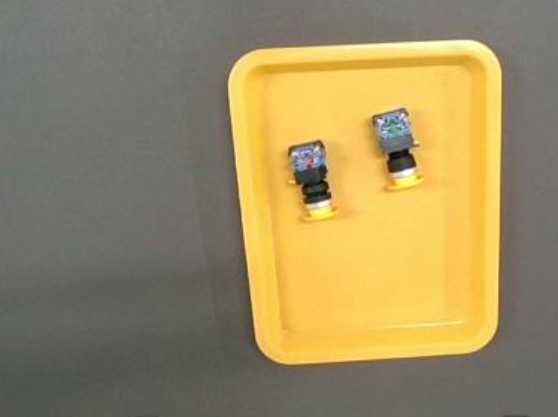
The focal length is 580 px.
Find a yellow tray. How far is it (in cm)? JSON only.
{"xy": [390, 277], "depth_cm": 64.6}
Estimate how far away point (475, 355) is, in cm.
67.8
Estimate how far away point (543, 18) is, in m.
0.58
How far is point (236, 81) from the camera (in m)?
0.55
